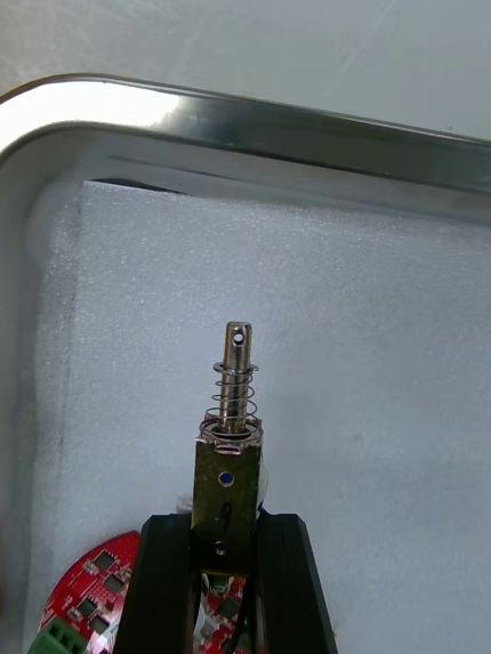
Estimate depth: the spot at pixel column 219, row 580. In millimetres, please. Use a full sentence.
The spot at pixel column 219, row 580 sits 97mm from the camera.
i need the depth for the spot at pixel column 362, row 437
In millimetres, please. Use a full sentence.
Seen from the camera, the spot at pixel column 362, row 437 lies at a depth of 152mm.
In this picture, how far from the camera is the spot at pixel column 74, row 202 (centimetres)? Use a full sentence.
From the viewpoint of this photo, the spot at pixel column 74, row 202 is 12.6cm away.
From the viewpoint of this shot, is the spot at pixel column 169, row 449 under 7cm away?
nope
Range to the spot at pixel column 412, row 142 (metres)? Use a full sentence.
From where the picture was taken, the spot at pixel column 412, row 142 is about 0.102m away.
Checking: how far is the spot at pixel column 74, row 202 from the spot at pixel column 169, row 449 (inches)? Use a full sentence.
The distance from the spot at pixel column 74, row 202 to the spot at pixel column 169, row 449 is 3.3in.
